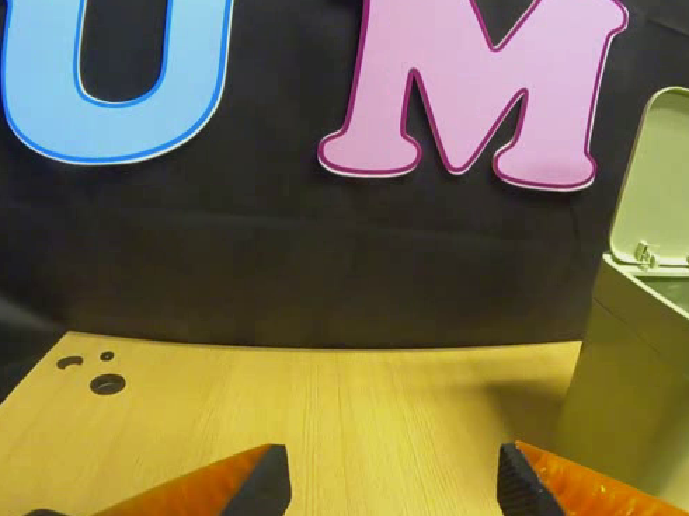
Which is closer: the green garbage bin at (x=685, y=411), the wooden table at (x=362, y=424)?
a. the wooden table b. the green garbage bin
b.

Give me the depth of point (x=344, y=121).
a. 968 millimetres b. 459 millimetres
b.

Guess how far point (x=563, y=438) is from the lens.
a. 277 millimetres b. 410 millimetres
b.

